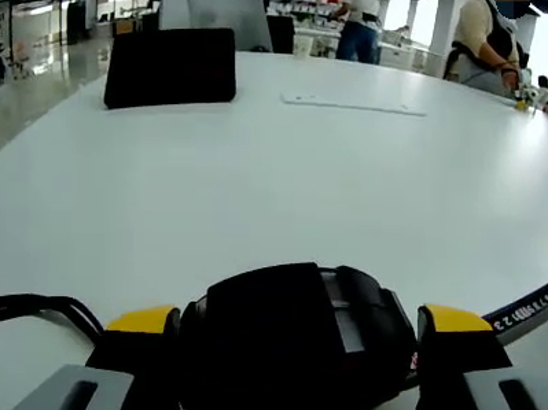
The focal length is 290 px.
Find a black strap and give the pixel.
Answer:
(33, 307)

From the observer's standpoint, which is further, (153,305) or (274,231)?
(274,231)

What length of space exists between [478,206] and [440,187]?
5.4 cm

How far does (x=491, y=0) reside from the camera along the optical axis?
875mm

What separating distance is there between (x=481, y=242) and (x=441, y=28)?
6200 millimetres

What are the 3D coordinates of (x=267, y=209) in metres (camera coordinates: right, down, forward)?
(-0.006, 0.004, 0.252)

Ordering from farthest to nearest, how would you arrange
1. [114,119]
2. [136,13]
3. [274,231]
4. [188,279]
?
[136,13] > [114,119] > [274,231] > [188,279]

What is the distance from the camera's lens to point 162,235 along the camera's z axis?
216 millimetres

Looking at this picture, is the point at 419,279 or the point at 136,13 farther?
the point at 136,13

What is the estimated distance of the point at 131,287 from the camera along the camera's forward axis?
0.570 feet

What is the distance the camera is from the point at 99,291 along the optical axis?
0.17 meters

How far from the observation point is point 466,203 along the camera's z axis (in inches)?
10.93

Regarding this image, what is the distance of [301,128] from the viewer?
1.324 feet

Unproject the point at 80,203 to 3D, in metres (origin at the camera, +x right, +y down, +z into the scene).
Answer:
(-0.185, 0.004, 0.232)

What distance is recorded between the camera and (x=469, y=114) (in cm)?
61.6

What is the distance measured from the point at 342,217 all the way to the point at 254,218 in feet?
0.25

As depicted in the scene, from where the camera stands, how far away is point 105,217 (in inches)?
8.79

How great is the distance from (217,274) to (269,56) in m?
0.93

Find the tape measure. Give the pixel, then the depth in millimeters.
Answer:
(293, 358), 66 millimeters
